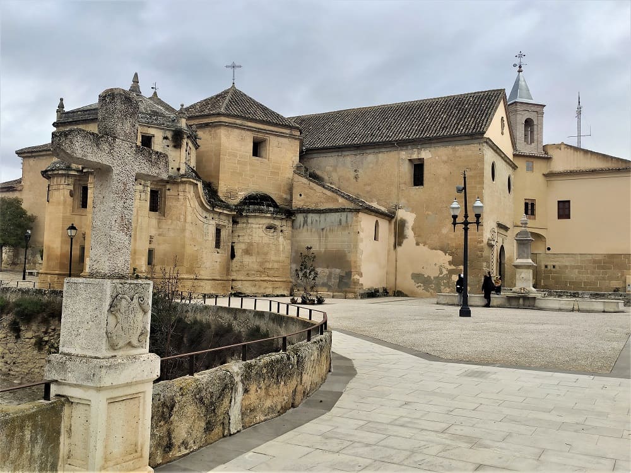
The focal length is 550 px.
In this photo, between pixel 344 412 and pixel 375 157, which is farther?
pixel 375 157

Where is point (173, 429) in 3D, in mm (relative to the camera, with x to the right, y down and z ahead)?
(-1191, 1626, 4598)

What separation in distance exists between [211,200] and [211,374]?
68.7 feet

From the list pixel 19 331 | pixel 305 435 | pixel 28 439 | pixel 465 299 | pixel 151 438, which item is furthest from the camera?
pixel 19 331

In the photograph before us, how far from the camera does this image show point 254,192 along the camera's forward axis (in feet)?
93.7

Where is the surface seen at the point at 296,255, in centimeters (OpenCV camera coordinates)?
(-96, 96, 2822)

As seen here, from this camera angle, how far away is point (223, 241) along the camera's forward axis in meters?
26.5

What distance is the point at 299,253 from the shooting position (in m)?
28.2

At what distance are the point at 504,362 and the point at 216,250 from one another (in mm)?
18178

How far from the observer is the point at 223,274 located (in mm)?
26297

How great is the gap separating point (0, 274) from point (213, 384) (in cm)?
3384

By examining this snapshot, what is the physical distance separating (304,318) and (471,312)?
7.93m

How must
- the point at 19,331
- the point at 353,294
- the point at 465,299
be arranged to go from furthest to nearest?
the point at 353,294, the point at 19,331, the point at 465,299

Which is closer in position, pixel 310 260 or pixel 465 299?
pixel 465 299

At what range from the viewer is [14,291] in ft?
74.3

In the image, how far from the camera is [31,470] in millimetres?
3566

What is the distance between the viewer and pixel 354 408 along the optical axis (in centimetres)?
639

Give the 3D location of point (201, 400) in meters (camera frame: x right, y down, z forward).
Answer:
(-1.02, 1.48, 4.92)

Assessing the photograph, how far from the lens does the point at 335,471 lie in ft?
14.2

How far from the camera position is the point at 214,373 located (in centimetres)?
522

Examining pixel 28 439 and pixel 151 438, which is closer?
pixel 28 439

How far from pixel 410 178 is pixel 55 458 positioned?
27472 millimetres

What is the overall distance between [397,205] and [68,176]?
54.3 ft
